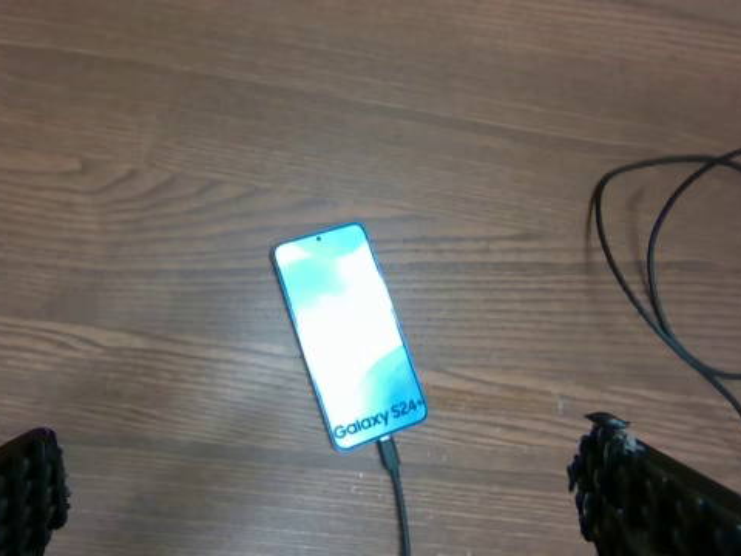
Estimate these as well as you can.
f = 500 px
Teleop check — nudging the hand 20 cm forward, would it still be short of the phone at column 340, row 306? Yes.
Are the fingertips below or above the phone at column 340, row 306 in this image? Below.
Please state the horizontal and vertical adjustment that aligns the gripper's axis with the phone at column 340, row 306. 2.6 cm right, then 11.1 cm down.
